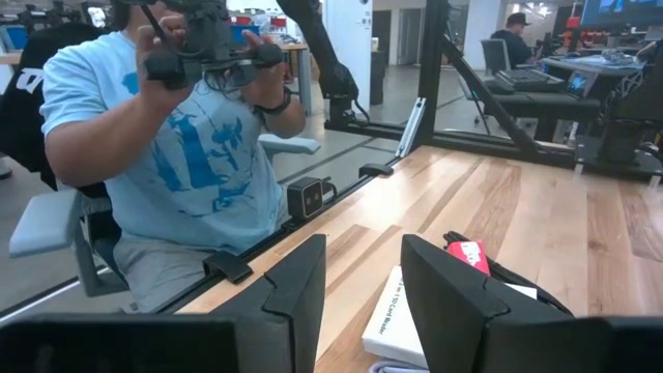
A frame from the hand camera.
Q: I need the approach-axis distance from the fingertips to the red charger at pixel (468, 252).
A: That'd be 7.5 inches.
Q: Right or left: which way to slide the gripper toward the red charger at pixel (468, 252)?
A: I'm going with right.
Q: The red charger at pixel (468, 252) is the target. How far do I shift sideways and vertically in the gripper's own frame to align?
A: Go 4.8 inches right and 4.6 inches down.
